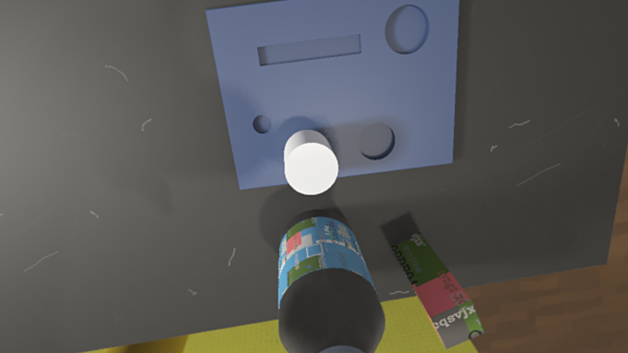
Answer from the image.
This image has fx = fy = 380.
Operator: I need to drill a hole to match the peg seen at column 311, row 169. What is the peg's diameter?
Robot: approx. 31mm
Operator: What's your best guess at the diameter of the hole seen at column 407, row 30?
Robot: approx. 28mm
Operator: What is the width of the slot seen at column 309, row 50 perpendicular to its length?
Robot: approx. 11mm
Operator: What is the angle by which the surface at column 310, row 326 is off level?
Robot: approx. 60 deg
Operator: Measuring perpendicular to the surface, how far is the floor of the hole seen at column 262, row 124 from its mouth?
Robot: approx. 4mm
